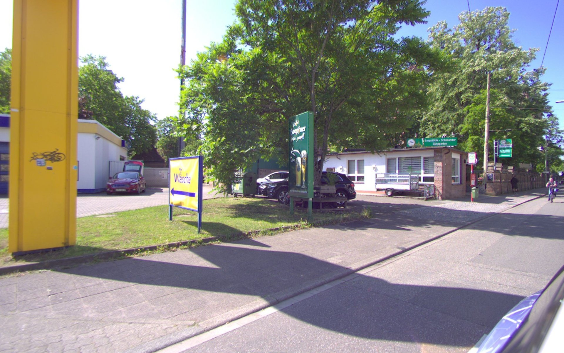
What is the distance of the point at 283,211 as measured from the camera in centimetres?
1033

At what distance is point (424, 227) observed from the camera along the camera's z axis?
28.6 ft

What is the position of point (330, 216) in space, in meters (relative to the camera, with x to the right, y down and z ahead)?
(1.66, 1.34, 9.34)

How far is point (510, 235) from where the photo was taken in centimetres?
768

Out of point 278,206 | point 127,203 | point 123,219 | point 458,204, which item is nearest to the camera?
point 123,219

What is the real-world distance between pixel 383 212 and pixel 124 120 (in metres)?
41.7

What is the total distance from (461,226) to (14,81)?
36.9ft

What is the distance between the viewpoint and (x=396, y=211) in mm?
12159

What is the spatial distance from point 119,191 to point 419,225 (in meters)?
16.4

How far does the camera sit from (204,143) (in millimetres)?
8814

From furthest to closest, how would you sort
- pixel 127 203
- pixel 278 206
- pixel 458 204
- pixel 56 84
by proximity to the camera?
1. pixel 458 204
2. pixel 127 203
3. pixel 278 206
4. pixel 56 84

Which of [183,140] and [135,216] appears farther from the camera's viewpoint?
[183,140]

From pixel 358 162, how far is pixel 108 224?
2035 centimetres

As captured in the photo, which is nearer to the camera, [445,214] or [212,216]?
[212,216]

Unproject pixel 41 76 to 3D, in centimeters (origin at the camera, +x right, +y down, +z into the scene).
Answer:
(-392, -155, 483)

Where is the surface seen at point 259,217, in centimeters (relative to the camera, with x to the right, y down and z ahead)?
(-54, 126, 859)

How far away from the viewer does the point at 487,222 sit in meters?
10.2

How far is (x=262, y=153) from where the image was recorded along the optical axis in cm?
1707

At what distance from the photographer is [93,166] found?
18539 mm

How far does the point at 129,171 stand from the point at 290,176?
46.7ft

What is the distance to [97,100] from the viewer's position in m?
36.8

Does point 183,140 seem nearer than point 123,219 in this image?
No

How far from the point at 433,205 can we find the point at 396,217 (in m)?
6.07
